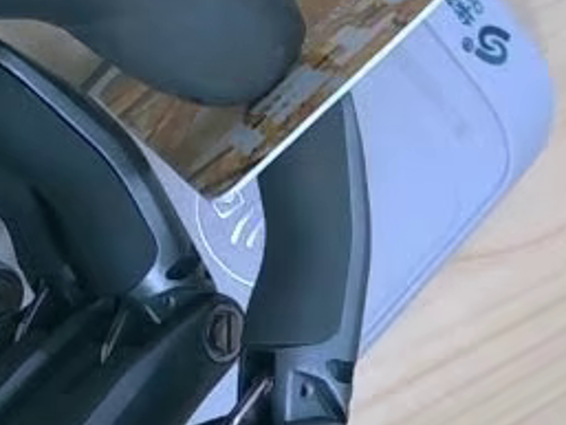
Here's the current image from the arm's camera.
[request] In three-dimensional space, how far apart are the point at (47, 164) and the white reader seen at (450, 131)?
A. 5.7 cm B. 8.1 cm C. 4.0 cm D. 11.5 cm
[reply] D
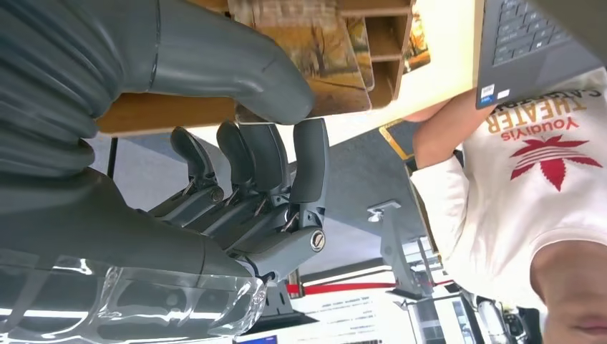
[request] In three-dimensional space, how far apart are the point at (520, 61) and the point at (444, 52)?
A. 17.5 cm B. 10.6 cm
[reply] B
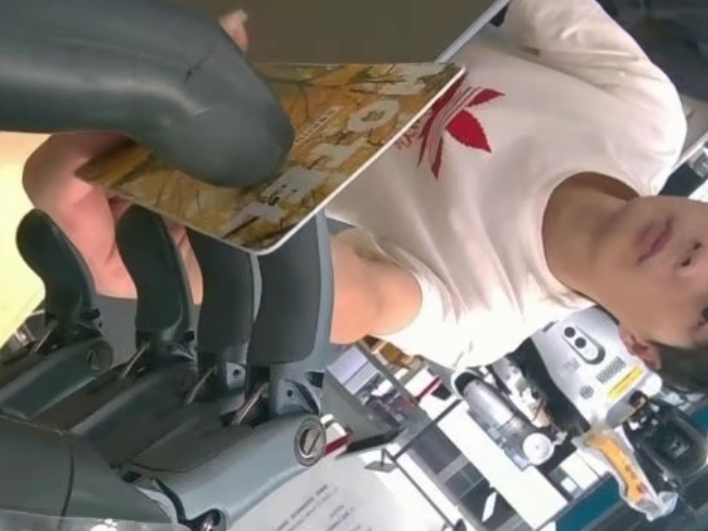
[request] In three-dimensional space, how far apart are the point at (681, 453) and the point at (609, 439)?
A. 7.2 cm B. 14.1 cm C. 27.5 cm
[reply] C
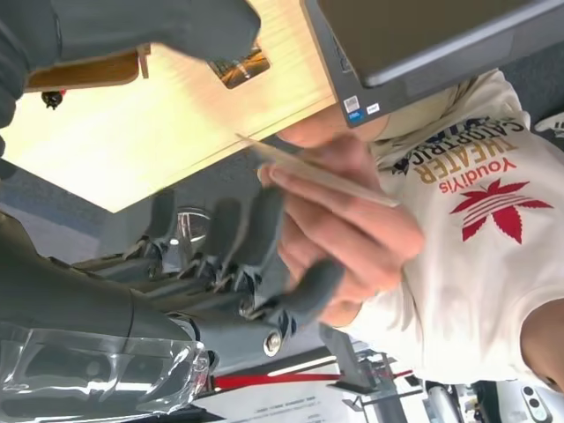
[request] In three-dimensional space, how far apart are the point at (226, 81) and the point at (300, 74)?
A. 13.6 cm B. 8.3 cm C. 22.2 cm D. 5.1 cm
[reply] B
